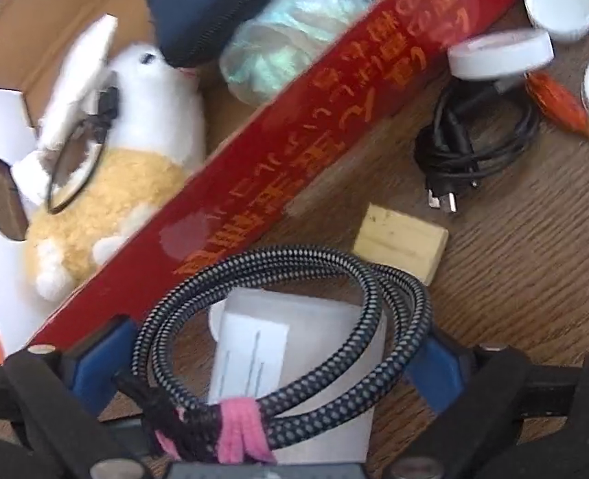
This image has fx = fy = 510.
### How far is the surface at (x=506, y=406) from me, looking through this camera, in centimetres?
8 centimetres

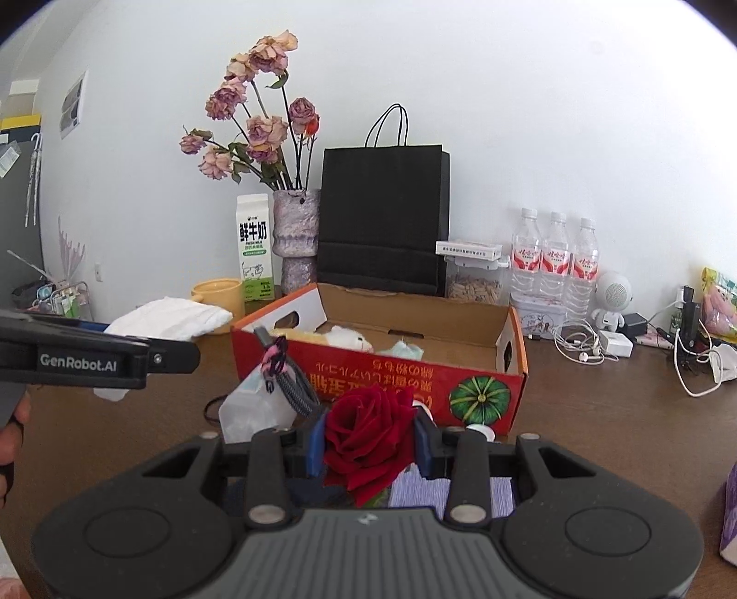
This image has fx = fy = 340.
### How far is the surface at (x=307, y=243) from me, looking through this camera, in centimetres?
71 centimetres

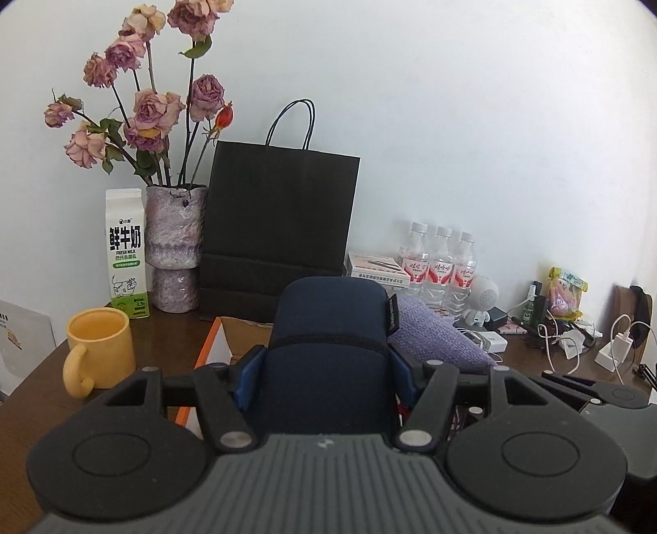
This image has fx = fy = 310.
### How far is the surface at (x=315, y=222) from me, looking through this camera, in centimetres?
52 centimetres

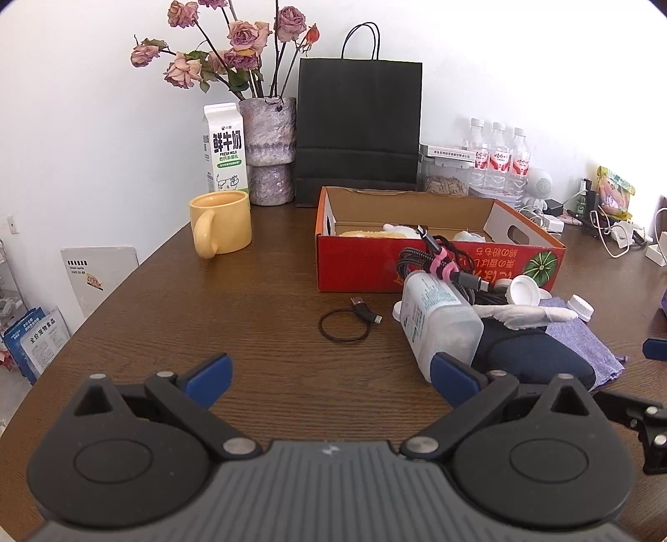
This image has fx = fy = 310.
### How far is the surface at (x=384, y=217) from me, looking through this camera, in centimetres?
55 centimetres

